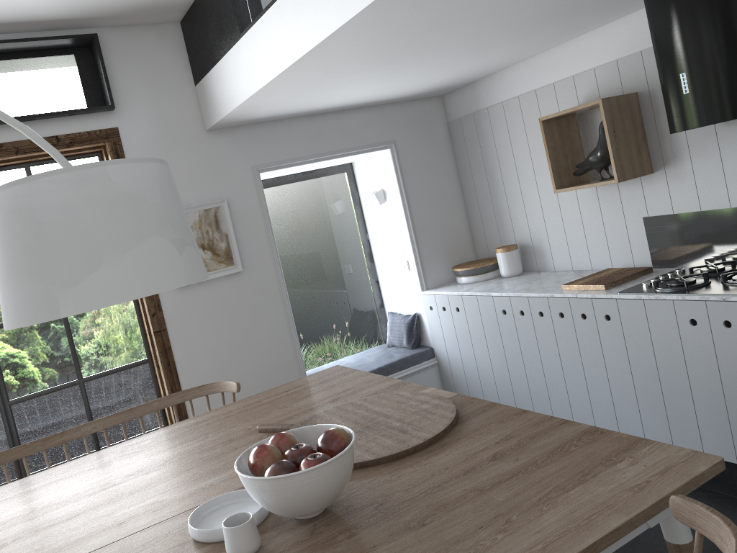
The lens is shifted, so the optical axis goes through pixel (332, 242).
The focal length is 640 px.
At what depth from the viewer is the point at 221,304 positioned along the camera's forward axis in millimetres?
4000

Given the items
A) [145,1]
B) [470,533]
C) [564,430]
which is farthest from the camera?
[145,1]

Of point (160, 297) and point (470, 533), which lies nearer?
point (470, 533)

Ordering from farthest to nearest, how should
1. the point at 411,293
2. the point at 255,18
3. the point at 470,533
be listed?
the point at 411,293 → the point at 255,18 → the point at 470,533

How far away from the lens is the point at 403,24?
102 inches

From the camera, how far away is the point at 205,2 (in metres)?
3.54

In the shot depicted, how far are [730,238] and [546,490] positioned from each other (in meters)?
2.39

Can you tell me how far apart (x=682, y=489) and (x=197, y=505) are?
1242 millimetres

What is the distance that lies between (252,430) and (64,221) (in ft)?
4.48

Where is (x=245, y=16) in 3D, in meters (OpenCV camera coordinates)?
(-0.44, -1.15, 3.24)

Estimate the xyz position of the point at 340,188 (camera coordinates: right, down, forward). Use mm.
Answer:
(71, -435, 5118)

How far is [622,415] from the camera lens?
10.9ft

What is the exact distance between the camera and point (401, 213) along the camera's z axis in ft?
15.5

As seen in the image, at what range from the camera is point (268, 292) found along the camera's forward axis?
163 inches

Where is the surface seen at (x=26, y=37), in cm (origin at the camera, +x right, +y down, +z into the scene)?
(-172, -115, 358)

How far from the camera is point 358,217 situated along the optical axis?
5.17 meters

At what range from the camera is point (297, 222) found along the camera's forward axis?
4925 mm

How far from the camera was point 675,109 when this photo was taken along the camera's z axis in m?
2.89

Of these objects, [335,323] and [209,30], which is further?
[335,323]

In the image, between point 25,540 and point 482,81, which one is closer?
point 25,540

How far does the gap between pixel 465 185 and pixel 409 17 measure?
99.6 inches

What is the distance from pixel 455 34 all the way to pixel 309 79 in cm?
75

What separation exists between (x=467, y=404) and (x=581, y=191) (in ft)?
7.47
